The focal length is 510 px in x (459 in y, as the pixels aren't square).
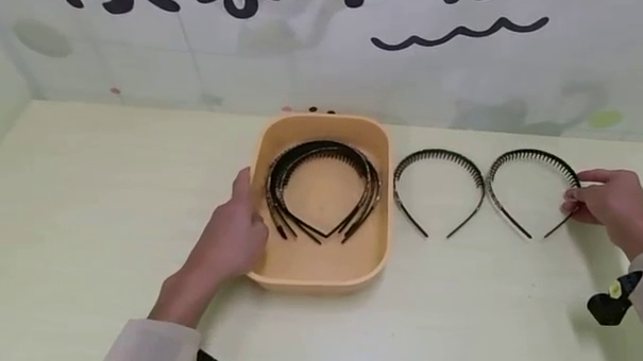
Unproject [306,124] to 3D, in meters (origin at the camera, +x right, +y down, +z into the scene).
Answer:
(-0.018, -0.080, 0.658)

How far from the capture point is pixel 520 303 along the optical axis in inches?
22.60

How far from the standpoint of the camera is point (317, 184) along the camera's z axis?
0.651 metres

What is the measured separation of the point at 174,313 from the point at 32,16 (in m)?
0.408

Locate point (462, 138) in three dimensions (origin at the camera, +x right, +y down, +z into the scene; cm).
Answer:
(20.0, -6.4, 70.0)

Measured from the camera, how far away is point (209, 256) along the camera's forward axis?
515mm

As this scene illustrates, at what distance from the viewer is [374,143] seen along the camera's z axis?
2.113 ft

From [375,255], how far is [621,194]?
28.4 centimetres

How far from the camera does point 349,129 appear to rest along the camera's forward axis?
0.654m

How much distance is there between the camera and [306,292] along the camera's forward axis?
591mm

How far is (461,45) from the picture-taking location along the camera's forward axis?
0.578 m

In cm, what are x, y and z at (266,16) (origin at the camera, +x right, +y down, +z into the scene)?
(-6.1, -20.1, 55.4)

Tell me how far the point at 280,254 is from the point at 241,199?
0.305ft

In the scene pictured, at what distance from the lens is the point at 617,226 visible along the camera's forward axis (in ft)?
1.676

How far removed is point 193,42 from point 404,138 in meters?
0.309

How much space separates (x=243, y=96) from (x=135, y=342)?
0.364 meters

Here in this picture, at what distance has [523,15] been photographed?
20.62 inches
